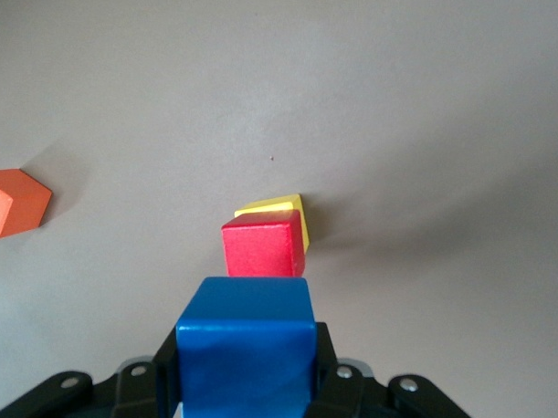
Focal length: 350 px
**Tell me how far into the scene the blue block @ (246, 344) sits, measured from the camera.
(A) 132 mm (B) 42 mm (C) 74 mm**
A

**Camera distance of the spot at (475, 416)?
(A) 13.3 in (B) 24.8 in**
A

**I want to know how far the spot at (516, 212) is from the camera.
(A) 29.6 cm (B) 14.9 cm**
A

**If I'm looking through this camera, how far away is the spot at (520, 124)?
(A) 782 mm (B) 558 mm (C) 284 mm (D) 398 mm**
C

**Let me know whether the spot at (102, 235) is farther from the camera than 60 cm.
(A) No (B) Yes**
A

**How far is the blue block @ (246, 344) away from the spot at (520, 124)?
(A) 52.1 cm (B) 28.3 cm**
B

